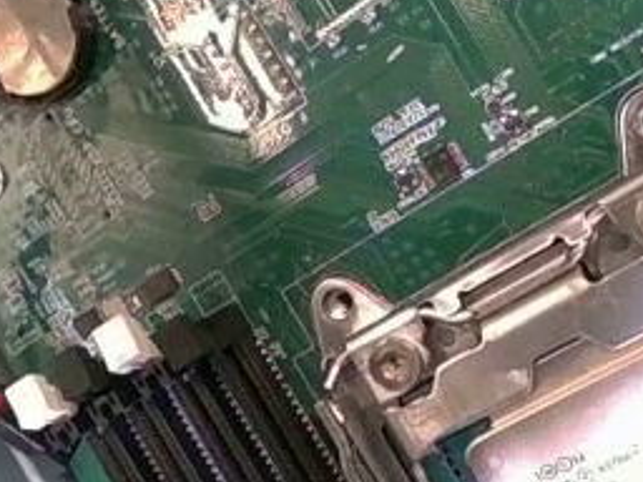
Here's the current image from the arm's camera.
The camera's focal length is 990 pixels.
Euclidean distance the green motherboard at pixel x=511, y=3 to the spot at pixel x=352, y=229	4.2cm
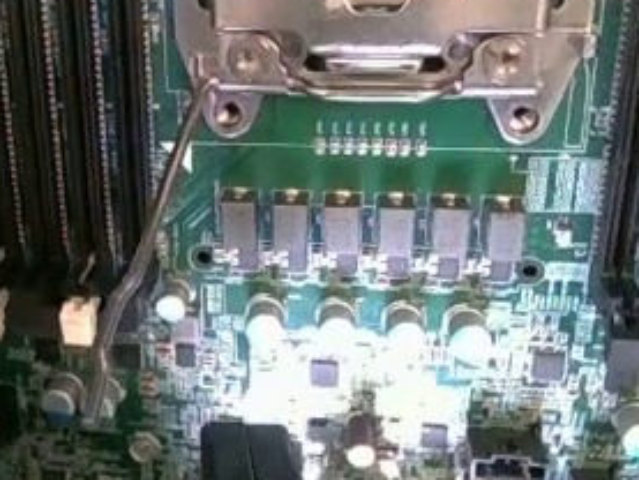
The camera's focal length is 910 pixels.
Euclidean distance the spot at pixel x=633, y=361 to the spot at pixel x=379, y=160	5.9cm
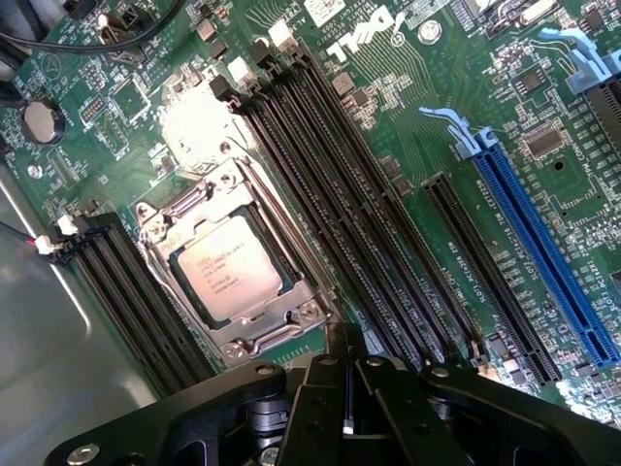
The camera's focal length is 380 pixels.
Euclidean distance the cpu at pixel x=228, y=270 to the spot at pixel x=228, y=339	3.5cm
